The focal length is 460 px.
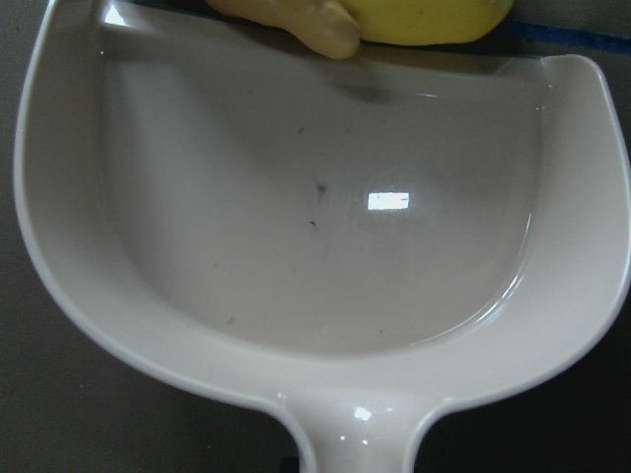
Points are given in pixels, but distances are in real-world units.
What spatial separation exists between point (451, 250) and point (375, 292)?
42mm

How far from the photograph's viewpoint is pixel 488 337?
0.206m

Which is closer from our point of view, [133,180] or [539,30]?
[133,180]

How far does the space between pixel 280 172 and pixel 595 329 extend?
14.7cm

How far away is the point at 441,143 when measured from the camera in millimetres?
226

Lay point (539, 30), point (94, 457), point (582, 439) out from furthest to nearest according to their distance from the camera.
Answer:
point (539, 30), point (582, 439), point (94, 457)

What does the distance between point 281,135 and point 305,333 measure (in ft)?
0.304

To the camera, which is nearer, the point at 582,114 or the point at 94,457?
the point at 94,457

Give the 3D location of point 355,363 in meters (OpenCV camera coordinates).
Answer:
(0.017, 0.055, 0.202)

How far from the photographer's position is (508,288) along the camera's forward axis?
218 millimetres

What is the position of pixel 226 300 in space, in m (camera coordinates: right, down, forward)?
(-0.040, 0.027, 0.203)

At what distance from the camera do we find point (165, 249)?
0.665 feet

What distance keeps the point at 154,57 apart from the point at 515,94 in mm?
179

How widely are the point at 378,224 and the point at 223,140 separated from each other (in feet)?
0.269

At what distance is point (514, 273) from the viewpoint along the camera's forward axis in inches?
8.66

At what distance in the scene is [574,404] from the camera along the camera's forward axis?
0.712 ft

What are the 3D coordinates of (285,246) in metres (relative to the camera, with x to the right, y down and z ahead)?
(-0.014, 0.003, 0.209)

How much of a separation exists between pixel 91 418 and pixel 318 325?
0.337 feet

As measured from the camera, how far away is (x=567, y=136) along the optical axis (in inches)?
8.89

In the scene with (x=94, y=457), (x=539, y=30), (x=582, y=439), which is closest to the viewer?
(x=94, y=457)

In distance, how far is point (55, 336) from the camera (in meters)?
0.194

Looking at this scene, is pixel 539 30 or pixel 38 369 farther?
pixel 539 30

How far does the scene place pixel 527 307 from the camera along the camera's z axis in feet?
0.679
